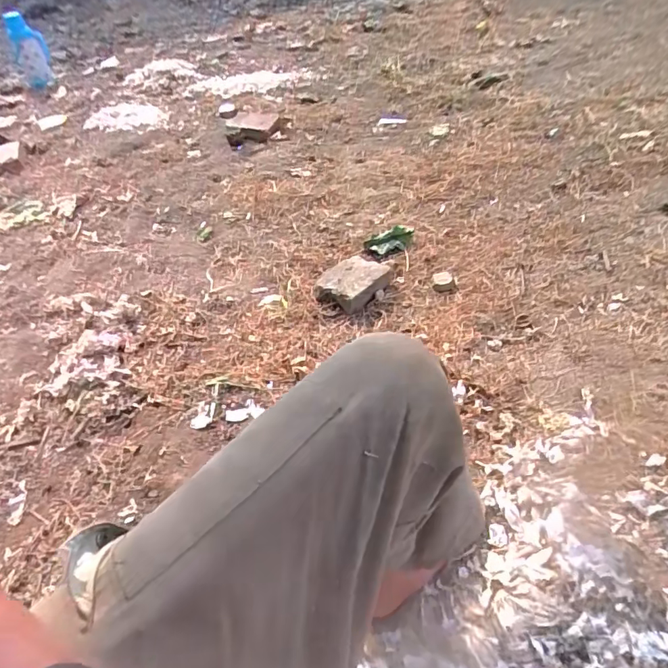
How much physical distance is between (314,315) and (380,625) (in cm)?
68.8

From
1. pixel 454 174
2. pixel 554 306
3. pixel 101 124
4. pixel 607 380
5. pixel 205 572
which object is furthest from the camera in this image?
pixel 101 124

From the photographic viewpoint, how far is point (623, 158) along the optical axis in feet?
5.25

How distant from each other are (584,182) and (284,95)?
4.853 feet

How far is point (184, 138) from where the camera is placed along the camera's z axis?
197.7 cm

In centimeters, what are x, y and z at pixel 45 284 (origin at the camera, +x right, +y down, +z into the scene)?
(-85.2, -14.5, 142.4)

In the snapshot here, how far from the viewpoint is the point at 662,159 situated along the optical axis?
1.55 metres

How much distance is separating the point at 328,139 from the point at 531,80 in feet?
3.95

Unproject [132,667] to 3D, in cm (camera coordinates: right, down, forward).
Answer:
(-11.9, 19.6, 28.4)

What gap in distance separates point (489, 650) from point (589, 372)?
0.57 metres

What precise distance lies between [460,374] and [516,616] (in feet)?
1.43

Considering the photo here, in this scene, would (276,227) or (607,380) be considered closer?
(607,380)

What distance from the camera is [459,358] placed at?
3.400 feet

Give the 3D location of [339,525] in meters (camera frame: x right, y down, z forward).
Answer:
(0.004, 0.126, 0.317)

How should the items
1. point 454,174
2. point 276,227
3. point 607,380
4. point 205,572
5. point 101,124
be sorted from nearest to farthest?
point 205,572 < point 607,380 < point 276,227 < point 454,174 < point 101,124

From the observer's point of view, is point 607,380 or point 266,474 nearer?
point 266,474

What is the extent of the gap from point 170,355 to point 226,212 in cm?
60.8

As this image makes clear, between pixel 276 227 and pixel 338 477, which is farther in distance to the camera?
pixel 276 227

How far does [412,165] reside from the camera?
1692 millimetres

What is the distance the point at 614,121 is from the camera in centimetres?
186.6

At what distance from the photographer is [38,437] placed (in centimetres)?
102.1

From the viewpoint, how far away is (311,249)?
1388mm

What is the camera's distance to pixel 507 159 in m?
1.67
